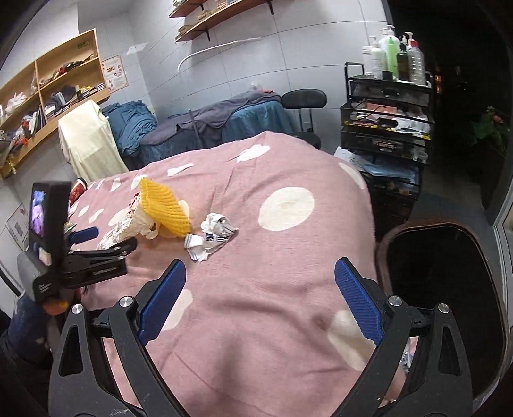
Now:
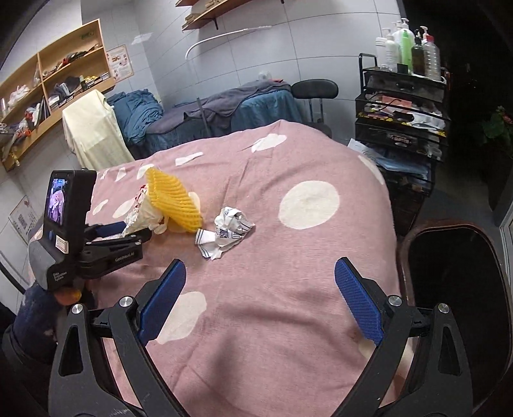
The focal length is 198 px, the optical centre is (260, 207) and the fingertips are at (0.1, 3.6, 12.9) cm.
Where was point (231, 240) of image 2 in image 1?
[216, 243]
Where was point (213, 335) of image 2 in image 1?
[197, 325]
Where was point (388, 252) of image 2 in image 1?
[363, 252]
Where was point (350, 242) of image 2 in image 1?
[323, 241]
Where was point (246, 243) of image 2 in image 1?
[230, 245]
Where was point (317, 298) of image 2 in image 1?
[287, 290]
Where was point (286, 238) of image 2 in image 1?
[264, 239]
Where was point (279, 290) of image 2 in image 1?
[254, 283]
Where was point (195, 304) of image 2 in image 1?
[182, 300]
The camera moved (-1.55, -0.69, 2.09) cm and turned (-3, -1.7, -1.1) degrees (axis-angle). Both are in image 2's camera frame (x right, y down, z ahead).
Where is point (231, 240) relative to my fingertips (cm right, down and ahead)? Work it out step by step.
In image 1: (216, 243)
Lens distortion: small
Without the rotation = (216, 243) rotated by (3, 1.7, 1.1) degrees = (222, 231)
Parallax in x = 222 − 231 = -9 px, too small to triangulate
Estimated depth ≈ 22.8 cm
Right of the camera ≈ -3.5 cm
Down from the camera ≈ 4.0 cm
From the fingertips = (right, down, depth) − fingertips = (-3.5, 4.0, 22.8) − (0.1, 3.6, 12.9) = (-3.6, 0.4, 9.9) cm
Between the fingers? no
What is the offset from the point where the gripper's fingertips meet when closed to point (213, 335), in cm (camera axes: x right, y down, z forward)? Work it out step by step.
In image 1: (197, 325)
Lens distortion: noticeable, but triangulation still works here
Without the rotation = (197, 325) rotated by (3, 1.7, 1.1) degrees = (203, 309)
Parallax in y = 309 − 335 = -26 px
Pixels from centre = 309 − 207 = 102 px
Depth = (focal length × move down − pixels from centre × move ahead) ÷ parallax = (198 × (-0.69) − 102 × 2.09) ÷ (-26) = (-136.62 − 213.18) ÷ (-26) = -349.8 ÷ (-26) = 13.5 cm
Right of the camera ≈ -3.9 cm
Down from the camera ≈ 10.6 cm
From the fingertips = (right, down, depth) − fingertips = (-3.9, 10.6, 13.5) − (0.1, 3.6, 12.9) = (-4.0, 7.0, 0.6) cm
Between the fingers? no
